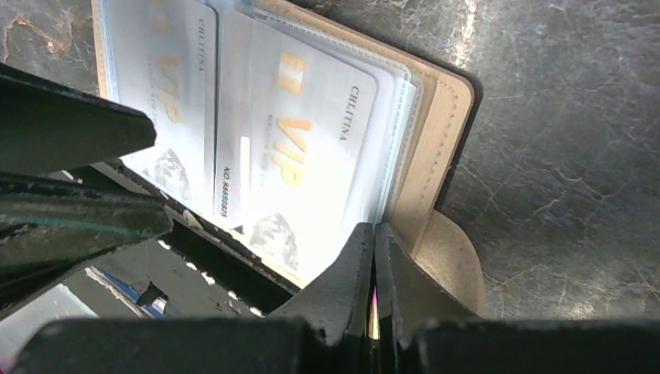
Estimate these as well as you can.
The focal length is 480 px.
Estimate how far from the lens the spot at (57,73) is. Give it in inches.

10

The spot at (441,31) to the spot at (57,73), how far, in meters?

0.21

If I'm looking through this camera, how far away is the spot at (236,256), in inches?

9

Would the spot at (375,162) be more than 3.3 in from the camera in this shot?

Yes.

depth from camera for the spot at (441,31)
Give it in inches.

5

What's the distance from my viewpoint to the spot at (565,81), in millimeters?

102

